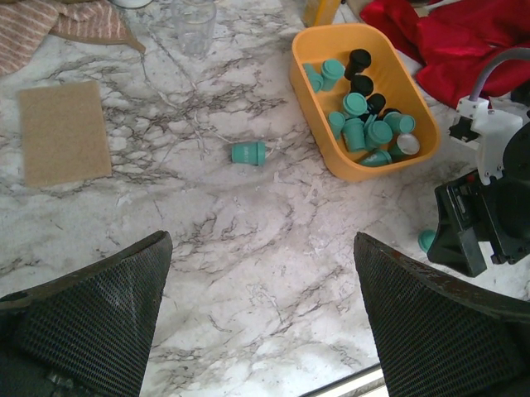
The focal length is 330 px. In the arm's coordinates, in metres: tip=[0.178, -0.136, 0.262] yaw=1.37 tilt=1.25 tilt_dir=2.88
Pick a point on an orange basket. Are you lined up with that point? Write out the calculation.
Orange basket: pixel (317, 45)
Where the gripper would land if lowered vertically: (225, 292)
Error right in the picture ≈ 0.127 m
Error up in the picture ≈ 0.370 m
Picture right, in the arm's axes = (cos(yaw), sin(yaw)) = (cos(1.37), sin(1.37)) = (0.199, 0.980)
Picture up, in the arm's axes = (-sin(yaw), cos(yaw)) = (-0.980, 0.199)
Move = error right · picture right + error up · picture up = 0.127 · (0.199, 0.980) + 0.370 · (-0.980, 0.199) = (-0.337, 0.198) m
New position = tip + move = (0.178, -0.136) + (-0.337, 0.198) = (-0.159, 0.062) m
Length of the move = √((-0.337)² + 0.198²) = 0.391 m
Lined up (within 0.02 m)? 0.391 ≥ 0.02, so no
